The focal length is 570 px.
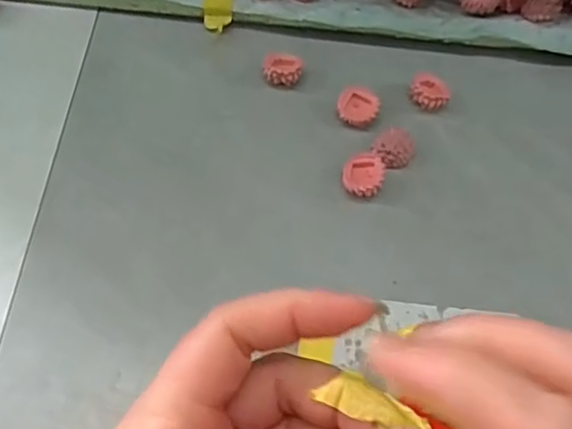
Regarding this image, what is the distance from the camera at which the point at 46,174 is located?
0.266m

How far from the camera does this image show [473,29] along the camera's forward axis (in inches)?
12.04

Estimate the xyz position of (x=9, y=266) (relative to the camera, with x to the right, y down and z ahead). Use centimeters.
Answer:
(-11.8, 2.2, 24.2)

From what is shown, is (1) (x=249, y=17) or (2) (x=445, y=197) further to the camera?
(1) (x=249, y=17)

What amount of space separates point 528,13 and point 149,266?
236mm

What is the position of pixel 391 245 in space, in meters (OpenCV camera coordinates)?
(0.047, 0.014, 0.258)

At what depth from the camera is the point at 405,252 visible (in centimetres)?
25.7

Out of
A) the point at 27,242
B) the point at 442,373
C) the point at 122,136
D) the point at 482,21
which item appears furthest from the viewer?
the point at 482,21

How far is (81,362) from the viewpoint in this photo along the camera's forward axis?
0.748 ft

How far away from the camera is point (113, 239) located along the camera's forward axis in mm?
250

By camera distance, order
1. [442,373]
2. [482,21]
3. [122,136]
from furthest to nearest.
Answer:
[482,21] > [122,136] > [442,373]

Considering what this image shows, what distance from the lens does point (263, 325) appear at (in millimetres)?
167

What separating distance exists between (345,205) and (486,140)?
8.1 centimetres

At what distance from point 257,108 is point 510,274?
5.64 inches

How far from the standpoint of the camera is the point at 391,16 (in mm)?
307

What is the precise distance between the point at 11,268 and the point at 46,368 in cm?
4.8

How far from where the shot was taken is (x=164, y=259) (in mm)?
247

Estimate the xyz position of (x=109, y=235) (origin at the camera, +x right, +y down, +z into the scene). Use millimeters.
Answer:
(-78, 9, 251)

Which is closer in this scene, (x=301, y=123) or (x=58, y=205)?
(x=58, y=205)

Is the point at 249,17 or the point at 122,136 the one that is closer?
the point at 122,136

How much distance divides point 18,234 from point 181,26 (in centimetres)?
14.4

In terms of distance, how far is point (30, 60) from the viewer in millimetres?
298

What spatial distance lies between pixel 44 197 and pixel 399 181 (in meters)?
0.165
